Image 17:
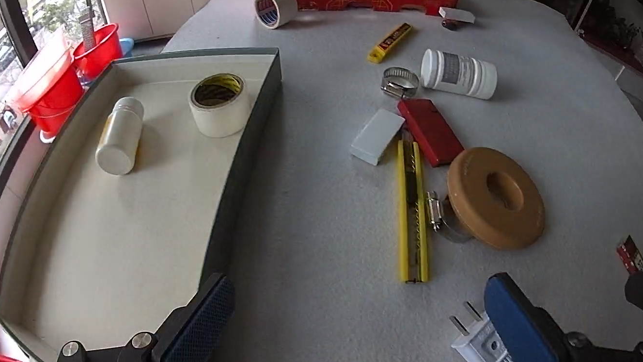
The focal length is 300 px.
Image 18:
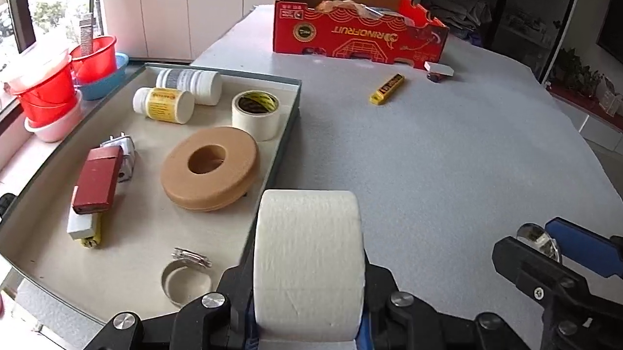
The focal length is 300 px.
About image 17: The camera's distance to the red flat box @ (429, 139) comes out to 222 mm.
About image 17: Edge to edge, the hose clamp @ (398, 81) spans 35 mm.
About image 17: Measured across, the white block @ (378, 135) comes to 25 mm.
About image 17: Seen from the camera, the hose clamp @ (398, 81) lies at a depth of 261 mm.
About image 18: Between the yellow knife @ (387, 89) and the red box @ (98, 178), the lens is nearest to the red box.
